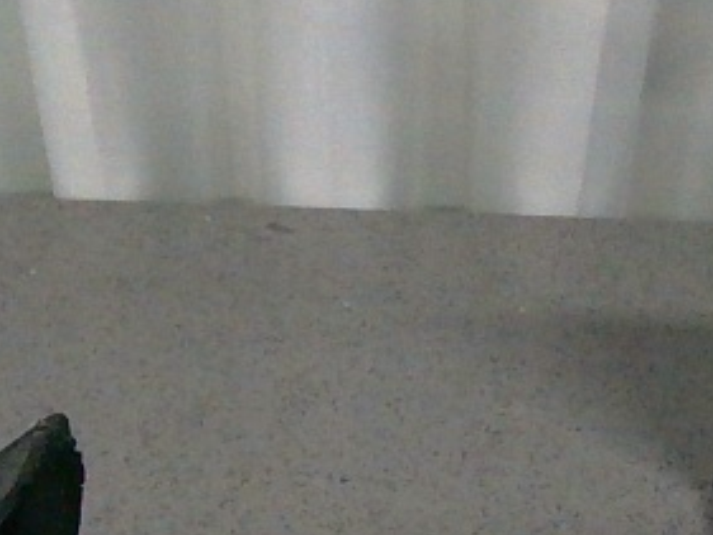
> which is nearer, the spot at column 173, row 457 or the spot at column 427, row 237
spot at column 173, row 457
> If you measured from the camera, would the spot at column 457, row 249 or the spot at column 31, row 371 be closer?
spot at column 31, row 371
> How far is it from the spot at column 244, row 120 over to the spot at column 427, row 237 in centimeters? Digits only.
13.4
> The spot at column 69, row 348 is how far from the camera in centimeters? Digits only.
51.8
> Where along the depth axis is the spot at column 244, row 120, counting from the camera in centimeters? Digits only.
62.7
> Camera distance of the spot at column 255, row 122 in centimeters? Digits only.
62.4
